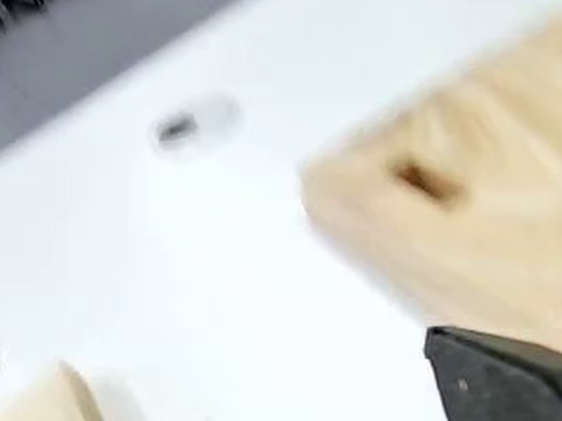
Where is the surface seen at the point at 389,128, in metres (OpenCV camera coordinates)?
(0.047, -0.035, 0.290)

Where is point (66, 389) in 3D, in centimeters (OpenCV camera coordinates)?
(-8.5, 7.0, 21.5)

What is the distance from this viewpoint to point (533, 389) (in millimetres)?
72

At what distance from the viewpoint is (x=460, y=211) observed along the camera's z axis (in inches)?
9.28

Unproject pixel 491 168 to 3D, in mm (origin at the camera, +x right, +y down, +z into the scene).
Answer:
(78, -14, 250)

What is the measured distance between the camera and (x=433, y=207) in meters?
0.242

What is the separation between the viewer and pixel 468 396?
0.286ft

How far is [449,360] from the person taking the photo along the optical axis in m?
0.093

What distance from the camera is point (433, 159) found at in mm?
264

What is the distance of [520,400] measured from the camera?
0.074m

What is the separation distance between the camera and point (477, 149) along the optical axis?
0.261m

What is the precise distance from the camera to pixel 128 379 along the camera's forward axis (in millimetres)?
244
